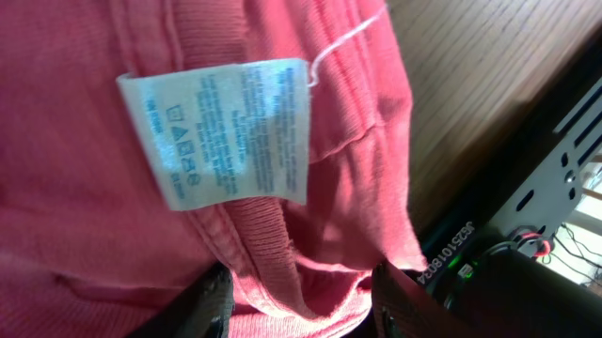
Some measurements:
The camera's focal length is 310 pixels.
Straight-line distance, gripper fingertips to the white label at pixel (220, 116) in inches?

2.2 inches

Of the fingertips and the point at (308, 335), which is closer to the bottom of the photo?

the point at (308, 335)

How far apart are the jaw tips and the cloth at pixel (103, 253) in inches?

2.1 inches

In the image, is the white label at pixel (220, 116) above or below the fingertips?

above

